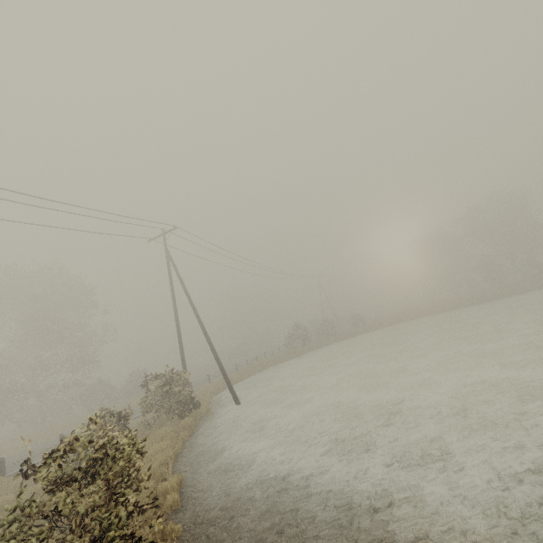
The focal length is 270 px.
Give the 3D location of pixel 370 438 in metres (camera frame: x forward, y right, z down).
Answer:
(7.50, 2.73, 4.61)

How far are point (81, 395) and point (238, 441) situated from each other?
29.3 metres

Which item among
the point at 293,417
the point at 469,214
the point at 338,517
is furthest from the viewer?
the point at 469,214

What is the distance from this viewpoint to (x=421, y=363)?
14.3 m

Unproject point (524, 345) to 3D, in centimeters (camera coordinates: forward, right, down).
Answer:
(1248, 1165, 341)

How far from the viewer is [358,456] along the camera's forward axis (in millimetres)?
6691

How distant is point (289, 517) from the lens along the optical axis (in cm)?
511

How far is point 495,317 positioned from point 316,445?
21459 mm

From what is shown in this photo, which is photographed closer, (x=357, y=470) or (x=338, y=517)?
(x=338, y=517)

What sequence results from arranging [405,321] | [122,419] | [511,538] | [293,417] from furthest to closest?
1. [405,321]
2. [293,417]
3. [122,419]
4. [511,538]

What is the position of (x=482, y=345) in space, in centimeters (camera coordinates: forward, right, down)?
(1450, 1126, 396)

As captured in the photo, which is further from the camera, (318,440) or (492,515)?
(318,440)

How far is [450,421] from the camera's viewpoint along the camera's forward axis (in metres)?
7.32

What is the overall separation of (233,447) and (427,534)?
689 centimetres

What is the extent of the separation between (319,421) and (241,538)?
5.51m

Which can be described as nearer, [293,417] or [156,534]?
[156,534]

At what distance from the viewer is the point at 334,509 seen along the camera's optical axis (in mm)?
4996

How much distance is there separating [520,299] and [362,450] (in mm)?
30906

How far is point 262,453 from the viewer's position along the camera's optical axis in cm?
830

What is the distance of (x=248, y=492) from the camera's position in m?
6.33
